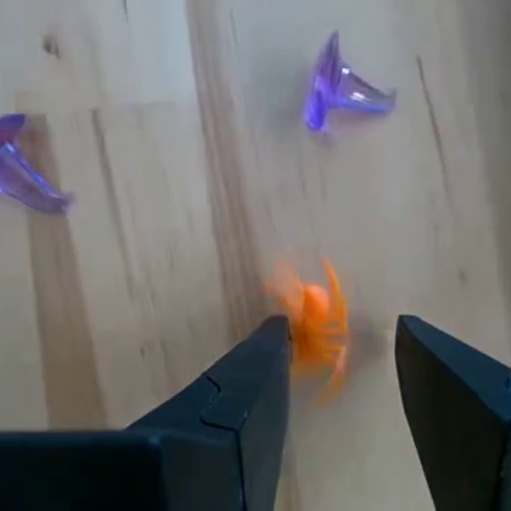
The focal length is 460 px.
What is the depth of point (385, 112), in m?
0.119
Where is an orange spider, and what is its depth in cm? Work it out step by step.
Location: (318, 325)
Endpoints: (301, 280), (334, 392)
Size in pixels = sqrt((334 - 301)^2 + (392 - 280)^2) = 117 px
Actual size: about 2.9 cm
Depth = focal length * actual size / size in pixels = 460 * 2.9 / 117 = 11.4 cm
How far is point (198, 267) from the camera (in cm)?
11.2
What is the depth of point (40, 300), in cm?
10.9
